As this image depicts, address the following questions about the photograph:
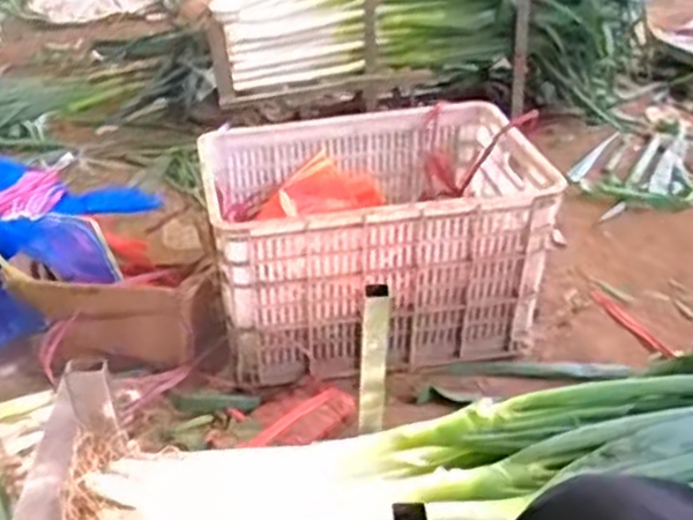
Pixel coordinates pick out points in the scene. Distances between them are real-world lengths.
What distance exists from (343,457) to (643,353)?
0.818 metres

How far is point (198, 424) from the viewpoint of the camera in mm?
1291

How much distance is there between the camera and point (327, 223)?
4.148 ft

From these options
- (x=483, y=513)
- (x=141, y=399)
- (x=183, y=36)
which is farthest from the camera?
(x=183, y=36)

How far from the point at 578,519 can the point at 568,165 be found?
1.982m

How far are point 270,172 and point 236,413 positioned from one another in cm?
54.1

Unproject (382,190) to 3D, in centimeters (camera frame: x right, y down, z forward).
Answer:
(7.2, -14.1, 171.7)

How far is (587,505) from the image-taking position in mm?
492

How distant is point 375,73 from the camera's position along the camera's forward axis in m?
2.321

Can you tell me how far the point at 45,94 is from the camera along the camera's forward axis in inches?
99.31

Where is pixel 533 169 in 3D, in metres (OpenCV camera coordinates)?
(0.302, -0.144, 1.386)

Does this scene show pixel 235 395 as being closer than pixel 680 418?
No

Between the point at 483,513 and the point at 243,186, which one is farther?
the point at 243,186

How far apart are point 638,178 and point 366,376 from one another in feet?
4.835

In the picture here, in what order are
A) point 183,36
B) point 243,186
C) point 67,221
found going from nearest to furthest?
1. point 67,221
2. point 243,186
3. point 183,36

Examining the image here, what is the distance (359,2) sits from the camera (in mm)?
2128

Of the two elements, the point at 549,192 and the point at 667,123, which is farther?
the point at 667,123

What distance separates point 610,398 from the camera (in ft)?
2.803

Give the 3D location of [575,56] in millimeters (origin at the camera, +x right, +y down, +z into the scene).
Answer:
(598, -529, 2279)

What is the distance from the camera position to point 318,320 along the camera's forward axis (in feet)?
4.458

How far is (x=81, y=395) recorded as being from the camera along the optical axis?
82.5 cm

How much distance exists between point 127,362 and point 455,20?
129.7 centimetres

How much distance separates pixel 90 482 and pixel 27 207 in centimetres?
79.5
